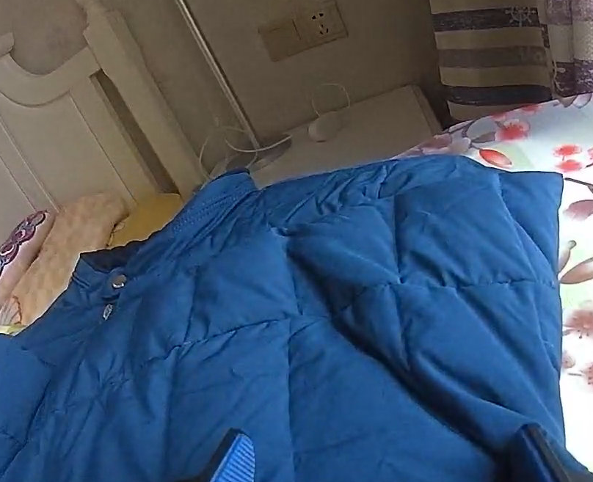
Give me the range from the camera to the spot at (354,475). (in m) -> Depth: 0.112 m.
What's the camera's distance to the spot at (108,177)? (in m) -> It's 1.109 m away.
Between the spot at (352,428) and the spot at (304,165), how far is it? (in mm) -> They're about 715 mm apart.
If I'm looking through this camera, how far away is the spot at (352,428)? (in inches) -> Estimated at 4.9 in.
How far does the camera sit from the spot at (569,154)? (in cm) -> 24.1 cm, roughly.
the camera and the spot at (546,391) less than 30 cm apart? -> yep
